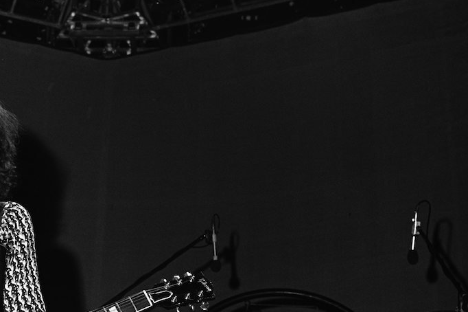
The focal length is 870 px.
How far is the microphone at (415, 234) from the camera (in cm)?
403.1
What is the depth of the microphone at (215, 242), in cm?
456.2
